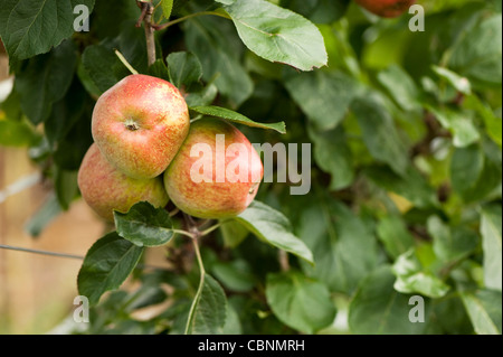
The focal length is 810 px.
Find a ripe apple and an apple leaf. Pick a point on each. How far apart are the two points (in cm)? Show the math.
Ripe apple: pixel (140, 125), depth ≈ 55.3 cm
Apple leaf: pixel (237, 118), depth ≈ 55.3 cm
Offset across the image ≈ 6.7 cm
Depth offset = 55.3 − 55.3 = 0.0 cm
Straight-line distance = √(offset across the image² + depth offset²) = √(6.7² + 0.0²) = 6.7 cm
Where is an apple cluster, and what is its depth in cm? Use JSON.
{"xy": [159, 153], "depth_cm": 55.7}
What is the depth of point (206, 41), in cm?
75.3
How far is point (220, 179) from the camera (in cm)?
57.7
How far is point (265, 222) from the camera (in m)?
0.678
